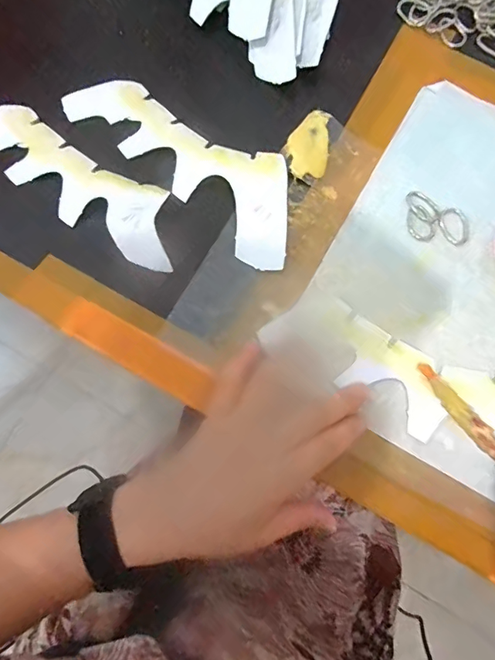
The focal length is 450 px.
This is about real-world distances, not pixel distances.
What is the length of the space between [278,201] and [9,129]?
0.228 meters

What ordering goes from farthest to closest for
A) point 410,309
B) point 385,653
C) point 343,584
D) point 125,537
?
point 343,584 > point 385,653 > point 410,309 > point 125,537

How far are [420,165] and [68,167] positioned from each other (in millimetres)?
273

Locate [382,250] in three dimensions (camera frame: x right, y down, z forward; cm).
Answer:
(10.0, -5.9, 33.2)

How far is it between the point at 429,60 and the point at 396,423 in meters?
0.292

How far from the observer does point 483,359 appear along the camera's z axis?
1.025 feet

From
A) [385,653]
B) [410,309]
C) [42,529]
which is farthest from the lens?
[385,653]

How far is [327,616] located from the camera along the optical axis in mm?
412

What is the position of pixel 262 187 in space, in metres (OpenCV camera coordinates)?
(0.011, -0.107, 0.338)

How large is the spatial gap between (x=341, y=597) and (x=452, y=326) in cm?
28.2

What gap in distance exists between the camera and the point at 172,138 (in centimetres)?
35.5

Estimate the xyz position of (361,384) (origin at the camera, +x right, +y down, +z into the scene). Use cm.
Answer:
(7.9, 3.7, 31.0)

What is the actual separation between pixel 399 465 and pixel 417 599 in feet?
3.173

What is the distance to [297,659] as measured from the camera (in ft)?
1.123

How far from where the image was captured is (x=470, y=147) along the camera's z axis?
34.9 cm

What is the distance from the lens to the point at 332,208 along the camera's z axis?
342mm

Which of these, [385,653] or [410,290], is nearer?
[410,290]

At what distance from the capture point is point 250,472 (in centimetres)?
26.7

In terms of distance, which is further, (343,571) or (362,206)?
(343,571)

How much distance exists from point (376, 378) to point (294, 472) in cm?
9.1

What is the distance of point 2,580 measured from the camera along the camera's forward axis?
26.8 cm

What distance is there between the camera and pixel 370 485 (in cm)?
31.9

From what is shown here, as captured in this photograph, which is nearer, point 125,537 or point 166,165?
point 125,537
